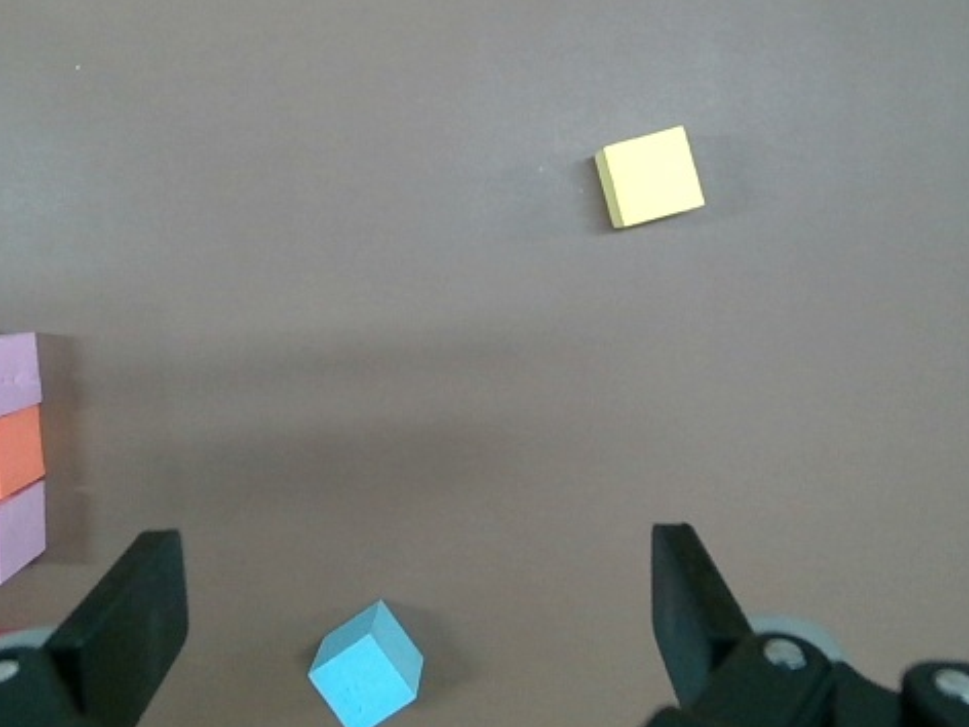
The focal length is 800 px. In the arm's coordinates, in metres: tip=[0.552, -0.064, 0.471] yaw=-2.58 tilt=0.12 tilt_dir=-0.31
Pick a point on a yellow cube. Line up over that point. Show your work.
Yellow cube: at (647, 173)
Spot straight below the gripper: (502, 309)
Gap right in the picture ~ 0.106 m
Gap up in the picture ~ 0.101 m
Picture right, in the arm's axes = (cos(yaw), sin(yaw)) = (cos(-2.58), sin(-2.58)) = (-0.846, -0.533)
Picture up, in the arm's axes = (-sin(yaw), cos(yaw)) = (0.533, -0.846)
Move = gap right * picture right + gap up * picture up = 0.106 * (-0.846, -0.533) + 0.101 * (0.533, -0.846) = (-0.036, -0.142) m
Goal = tip + move = (0.552, -0.064) + (-0.036, -0.142) = (0.516, -0.206) m
Length of the move = sqrt((-0.036)**2 + (-0.142)**2) = 0.146 m
Lined up before the move (within 0.02 m)? 0.146 >= 0.02, so no
